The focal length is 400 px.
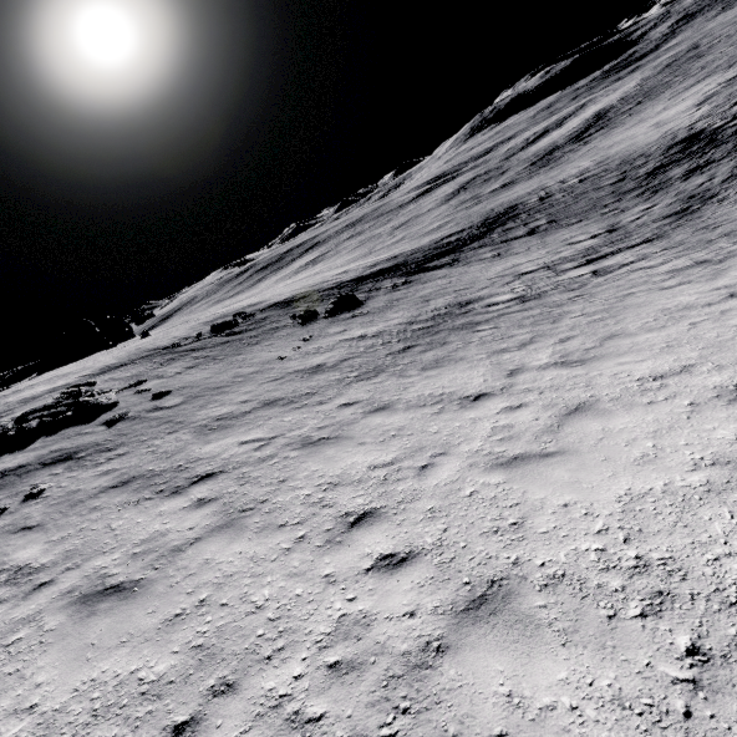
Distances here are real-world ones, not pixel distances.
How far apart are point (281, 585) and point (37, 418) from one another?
15.3 m

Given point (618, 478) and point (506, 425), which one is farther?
point (506, 425)

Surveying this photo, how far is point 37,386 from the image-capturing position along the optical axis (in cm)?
2597

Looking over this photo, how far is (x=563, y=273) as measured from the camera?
724 inches

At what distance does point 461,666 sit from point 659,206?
26.7 m

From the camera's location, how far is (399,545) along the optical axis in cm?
475

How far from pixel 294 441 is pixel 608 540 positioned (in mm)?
6196

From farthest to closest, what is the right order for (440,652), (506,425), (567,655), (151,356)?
1. (151,356)
2. (506,425)
3. (440,652)
4. (567,655)

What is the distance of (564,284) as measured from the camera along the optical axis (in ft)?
55.0

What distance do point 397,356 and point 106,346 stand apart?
258 feet

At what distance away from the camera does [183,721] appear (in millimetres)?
3333

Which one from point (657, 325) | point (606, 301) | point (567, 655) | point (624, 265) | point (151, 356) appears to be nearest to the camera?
point (567, 655)

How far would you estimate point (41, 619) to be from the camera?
16.6 feet

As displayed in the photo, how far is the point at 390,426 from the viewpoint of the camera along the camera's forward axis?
324 inches

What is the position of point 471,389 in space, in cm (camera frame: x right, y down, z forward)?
(234, 47, 919)

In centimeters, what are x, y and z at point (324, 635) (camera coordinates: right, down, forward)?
(-43, 257, 380)

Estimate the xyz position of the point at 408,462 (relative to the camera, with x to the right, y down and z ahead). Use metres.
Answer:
(0.67, 1.57, 6.67)

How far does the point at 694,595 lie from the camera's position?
3.21m

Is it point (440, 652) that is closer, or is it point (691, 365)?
point (440, 652)

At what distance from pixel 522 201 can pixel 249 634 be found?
40.4 m

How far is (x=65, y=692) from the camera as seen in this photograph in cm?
389

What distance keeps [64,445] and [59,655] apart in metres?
10.2

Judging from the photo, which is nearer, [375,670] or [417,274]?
[375,670]
